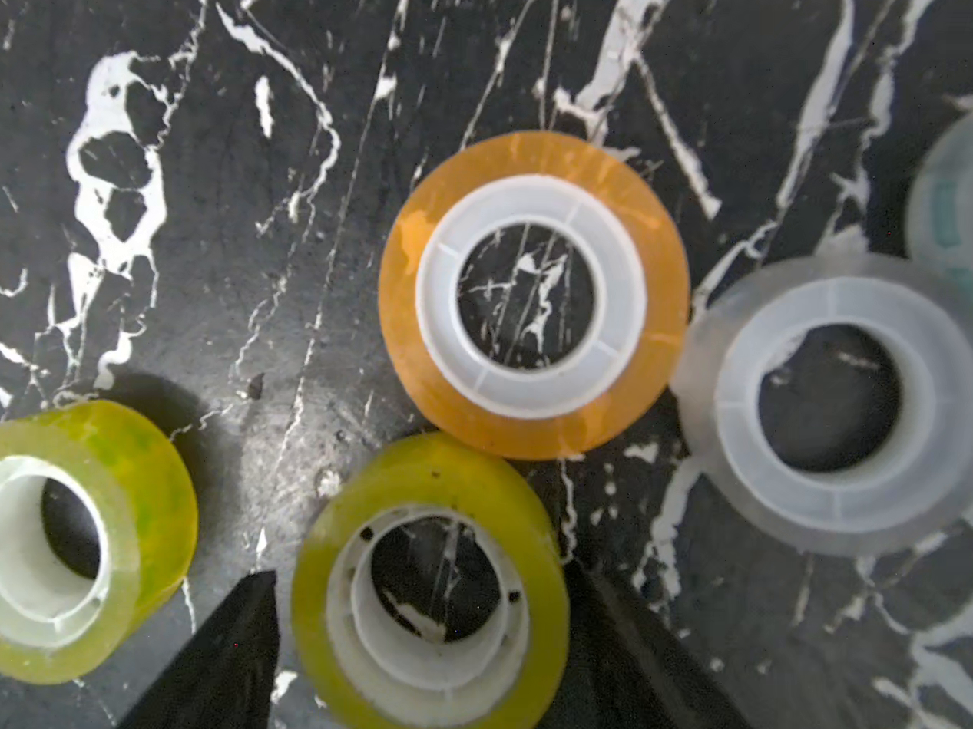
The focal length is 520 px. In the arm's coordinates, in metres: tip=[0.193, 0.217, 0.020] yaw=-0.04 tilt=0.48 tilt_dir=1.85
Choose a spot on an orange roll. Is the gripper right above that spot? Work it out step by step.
Orange roll: pixel (532, 156)
Going straight down, the gripper lands at: (443, 574)
Gap right in the image: about 0.017 m
Gap up in the image: about 0.076 m
Image right, in the arm's axes = (cos(yaw), sin(yaw)) = (cos(-0.04), sin(-0.04)) = (0.999, -0.040)
Image up, in the arm's axes = (-sin(yaw), cos(yaw)) = (0.040, 0.999)
Move = gap right * image right + gap up * image up = 0.017 * (0.999, -0.040) + 0.076 * (0.040, 0.999) = (0.020, 0.075) m
Target = tip + move = (0.193, 0.217) + (0.020, 0.075) = (0.213, 0.292) m
Distance to move = sqrt(0.020^2 + 0.075^2) = 0.078 m
Lined up (within 0.02 m)? 0.078 >= 0.02, so no
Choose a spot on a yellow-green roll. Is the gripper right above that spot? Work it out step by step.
Yellow-green roll: pixel (428, 472)
Going straight down, the gripper lands at: (443, 574)
Gap right in the image: about 0.000 m
Gap up in the image: about 0.025 m
Image right, in the arm's axes = (cos(yaw), sin(yaw)) = (cos(-0.04), sin(-0.04)) = (0.999, -0.040)
Image up, in the arm's axes = (-sin(yaw), cos(yaw)) = (0.040, 0.999)
Move = gap right * image right + gap up * image up = 0.000 * (0.999, -0.040) + 0.025 * (0.040, 0.999) = (0.001, 0.025) m
Target = tip + move = (0.193, 0.217) + (0.001, 0.025) = (0.194, 0.242) m
Distance to move = sqrt(0.001^2 + 0.025^2) = 0.025 m
Lined up (within 0.02 m)? 0.025 >= 0.02, so no
